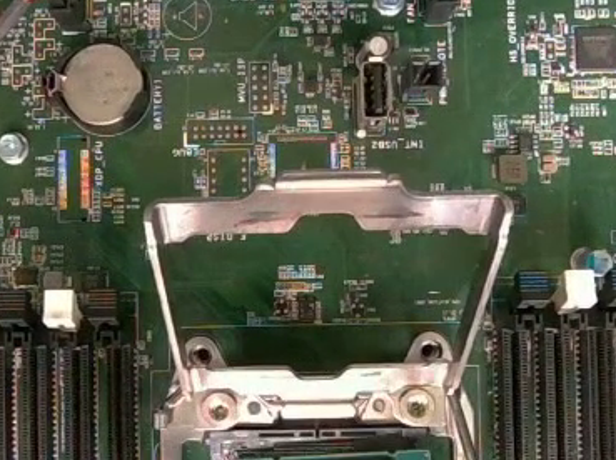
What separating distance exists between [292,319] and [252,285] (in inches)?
0.50

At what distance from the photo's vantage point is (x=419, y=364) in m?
0.15

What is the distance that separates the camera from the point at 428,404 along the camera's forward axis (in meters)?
0.15

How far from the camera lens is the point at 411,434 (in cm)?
15.4

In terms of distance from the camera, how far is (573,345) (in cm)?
15.8

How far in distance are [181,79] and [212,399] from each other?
3.12 inches

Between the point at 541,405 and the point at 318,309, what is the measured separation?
5.8cm

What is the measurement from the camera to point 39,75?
16.5 centimetres

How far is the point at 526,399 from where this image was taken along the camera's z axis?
0.16m

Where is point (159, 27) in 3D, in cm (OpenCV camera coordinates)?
(-3.7, -5.1, 16.7)

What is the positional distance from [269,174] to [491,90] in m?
0.06

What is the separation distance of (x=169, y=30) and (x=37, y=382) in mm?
93

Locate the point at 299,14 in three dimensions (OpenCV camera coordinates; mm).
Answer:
(-2, -54, 169)

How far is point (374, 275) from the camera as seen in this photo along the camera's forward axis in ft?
0.53

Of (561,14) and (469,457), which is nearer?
(469,457)

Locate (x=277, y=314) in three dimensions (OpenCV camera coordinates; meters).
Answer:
(-0.007, 0.021, 0.161)

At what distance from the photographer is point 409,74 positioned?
0.525ft

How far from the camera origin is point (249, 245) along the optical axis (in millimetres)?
162

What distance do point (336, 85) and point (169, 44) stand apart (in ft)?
0.14
